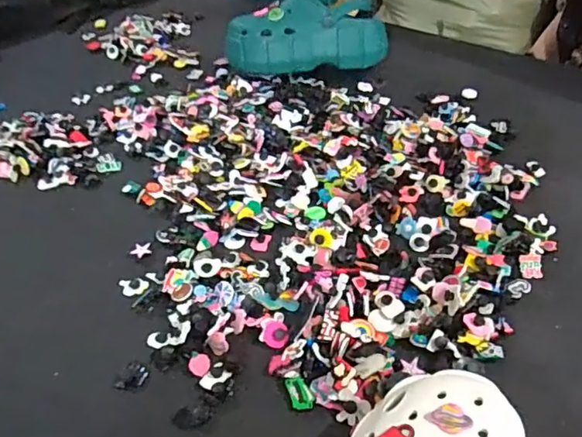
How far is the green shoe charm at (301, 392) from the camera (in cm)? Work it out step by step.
Endpoints: (293, 376), (306, 411)
Physical span: about 3.3 cm
Apparent span = sqrt((306 - 293)^2 + (411 - 376)^2) = 37 px
Focal length: about 520 px
Depth = focal length * physical span / apparent span = 520 * 3.3 / 37 = 46.4 cm
